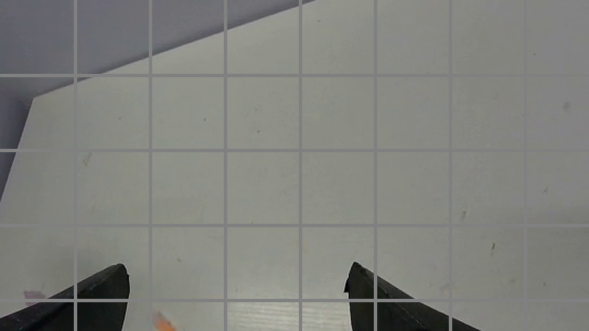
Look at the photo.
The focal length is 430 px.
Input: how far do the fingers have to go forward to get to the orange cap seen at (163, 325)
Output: ~14.6 cm
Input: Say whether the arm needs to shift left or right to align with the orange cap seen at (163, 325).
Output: left
